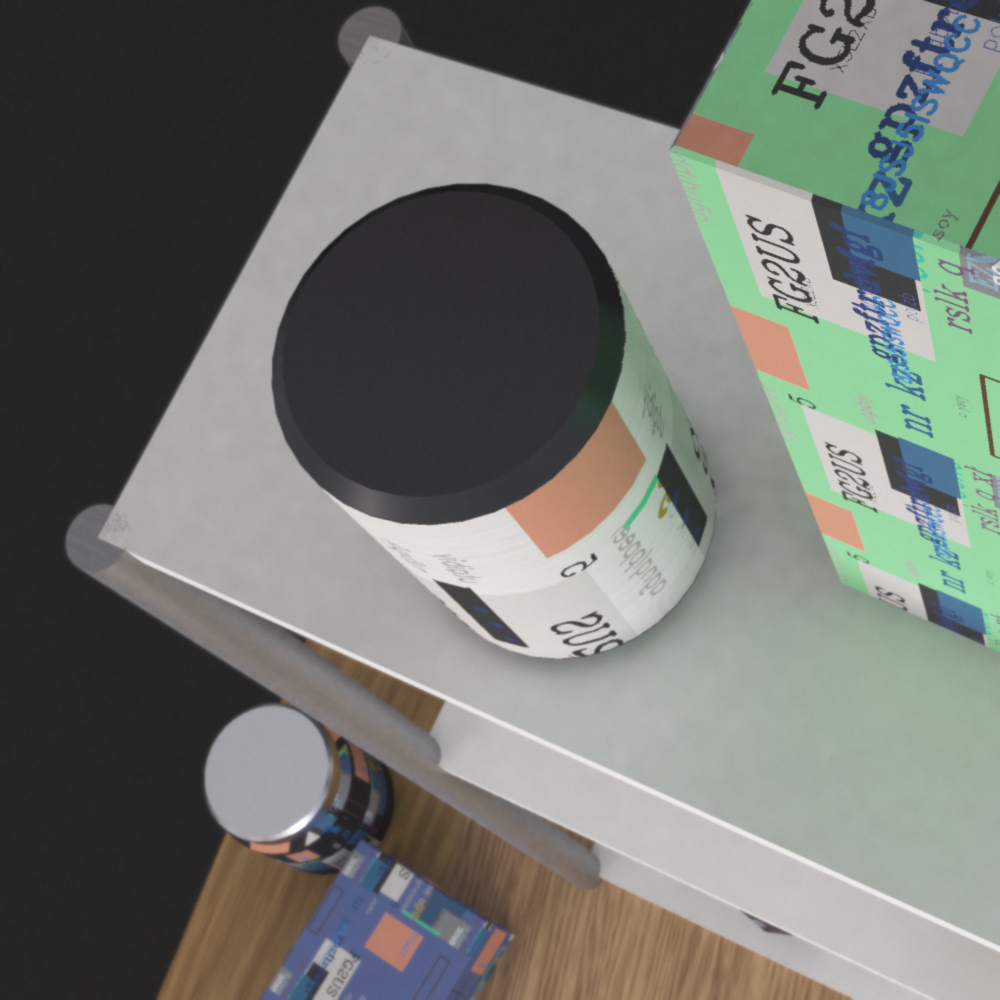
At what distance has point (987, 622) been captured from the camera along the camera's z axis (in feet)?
1.398

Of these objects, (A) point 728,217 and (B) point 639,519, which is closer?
(A) point 728,217

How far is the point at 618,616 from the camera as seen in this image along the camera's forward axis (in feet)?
1.474

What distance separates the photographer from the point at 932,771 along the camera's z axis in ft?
1.447

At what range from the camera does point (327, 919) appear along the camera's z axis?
1010 mm

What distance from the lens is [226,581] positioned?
50.7 centimetres

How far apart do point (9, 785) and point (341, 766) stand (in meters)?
0.980

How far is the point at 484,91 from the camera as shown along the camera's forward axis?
53.6 centimetres

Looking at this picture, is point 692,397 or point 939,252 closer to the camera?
point 939,252

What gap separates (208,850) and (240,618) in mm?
1269

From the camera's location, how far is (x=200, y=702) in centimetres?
186.1

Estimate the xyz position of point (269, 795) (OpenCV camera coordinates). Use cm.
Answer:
(-11.7, 15.0, 98.9)

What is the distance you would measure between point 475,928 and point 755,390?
1.851 ft

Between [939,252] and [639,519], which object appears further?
[639,519]

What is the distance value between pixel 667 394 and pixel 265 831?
24.13 inches

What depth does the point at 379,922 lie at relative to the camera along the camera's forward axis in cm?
100.2

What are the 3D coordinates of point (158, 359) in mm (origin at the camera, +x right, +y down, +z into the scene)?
(-351, -144, 2005)

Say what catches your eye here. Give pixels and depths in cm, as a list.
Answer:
- jar [296, 788]: 98.6 cm
